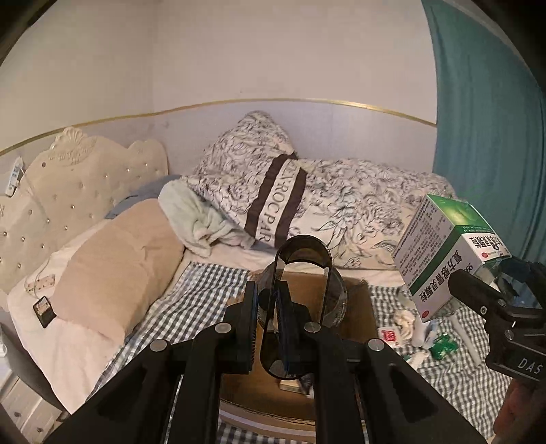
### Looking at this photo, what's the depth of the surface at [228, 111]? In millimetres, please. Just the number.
1231

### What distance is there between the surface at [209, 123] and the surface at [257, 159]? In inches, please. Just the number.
34.0

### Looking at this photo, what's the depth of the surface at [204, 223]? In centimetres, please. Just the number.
70.9

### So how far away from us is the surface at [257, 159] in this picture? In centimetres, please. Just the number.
71.7

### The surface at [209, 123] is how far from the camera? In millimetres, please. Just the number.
1304

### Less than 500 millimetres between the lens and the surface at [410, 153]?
No

